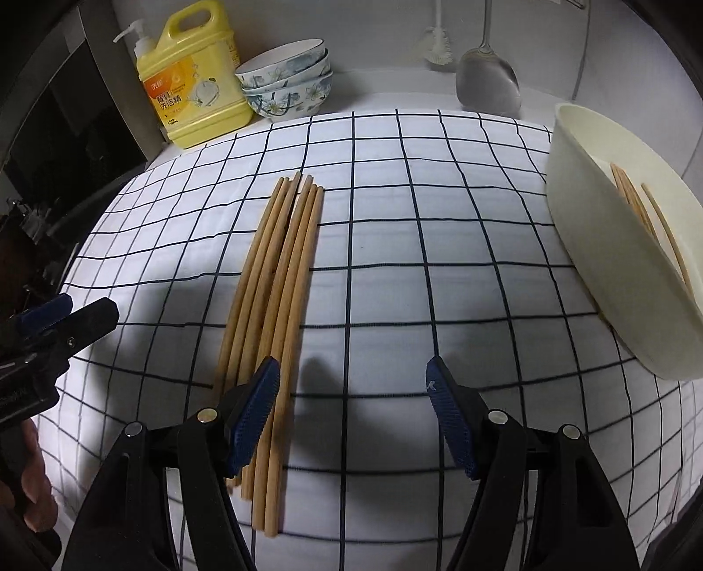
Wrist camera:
The 3D distance between the surface at (523, 189) and the surface at (524, 278) comes to 3.9 inches.
Of the surface at (523, 189) and the surface at (566, 190), the shallower in depth is the surface at (566, 190).
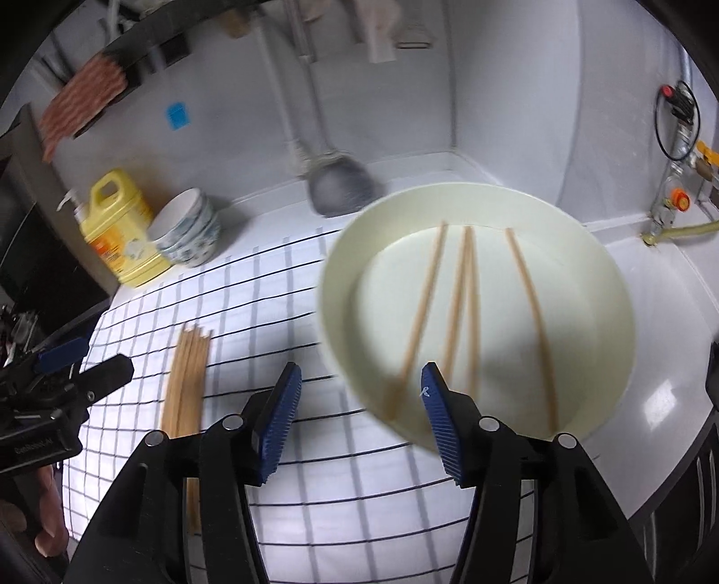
The 3D distance between the surface at (272, 173) and the surface at (546, 303) comes to 17.4 inches.
Of the surface at (289, 223) and the surface at (362, 514), the shallower in depth is the surface at (362, 514).
